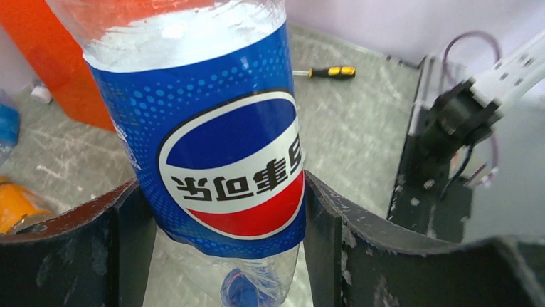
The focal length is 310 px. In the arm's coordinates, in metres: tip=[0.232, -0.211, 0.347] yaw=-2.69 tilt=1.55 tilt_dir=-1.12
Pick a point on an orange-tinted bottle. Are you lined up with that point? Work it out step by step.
Orange-tinted bottle: at (15, 209)
Going straight down, the gripper lands at: (226, 303)
Gap right in the image ≈ -0.282 m
Gap up in the image ≈ 0.091 m
Image right, in the arm's axes = (cos(yaw), sin(yaw)) = (cos(-2.69), sin(-2.69)) = (-0.900, -0.436)
Image up, in the arm's axes = (-sin(yaw), cos(yaw)) = (0.436, -0.900)
Move = gap right × image right + gap up × image up = -0.282 × (-0.900, -0.436) + 0.091 × (0.436, -0.900) = (0.293, 0.041) m
Goal = tip + move = (0.232, -0.211) + (0.293, 0.041) = (0.525, -0.170) m
Distance to move = √(0.293² + 0.041²) = 0.296 m
Lined up (within 0.02 m)? 0.296 ≥ 0.02, so no
